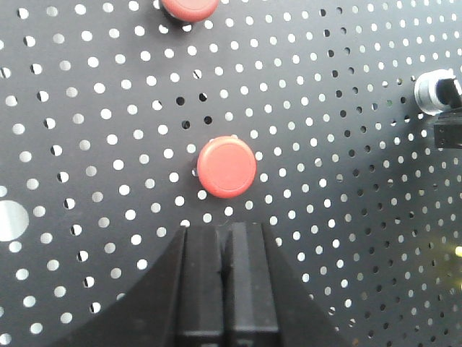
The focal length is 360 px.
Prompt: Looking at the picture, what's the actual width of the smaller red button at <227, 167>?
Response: about 3.9 centimetres

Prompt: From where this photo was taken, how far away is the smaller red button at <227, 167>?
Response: about 22.1 centimetres

